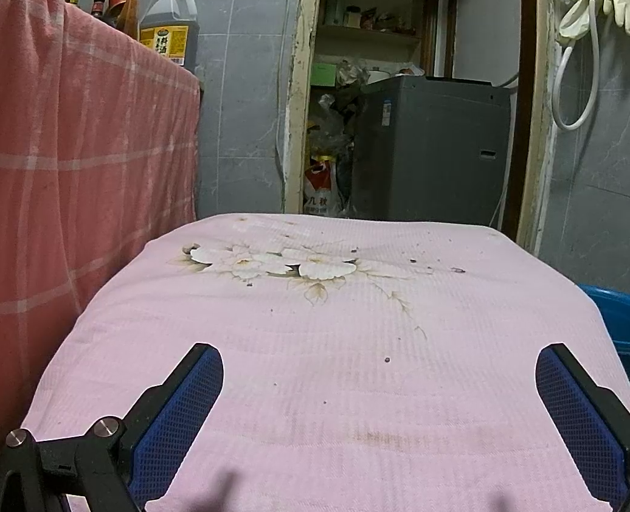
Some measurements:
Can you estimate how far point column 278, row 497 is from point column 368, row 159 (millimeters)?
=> 1482
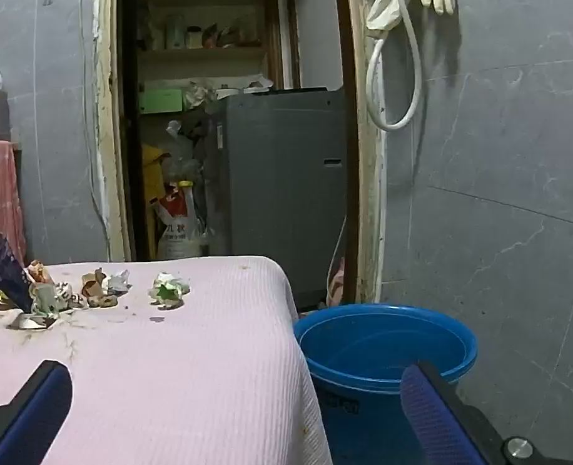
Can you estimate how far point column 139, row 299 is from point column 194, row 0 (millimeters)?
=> 2180
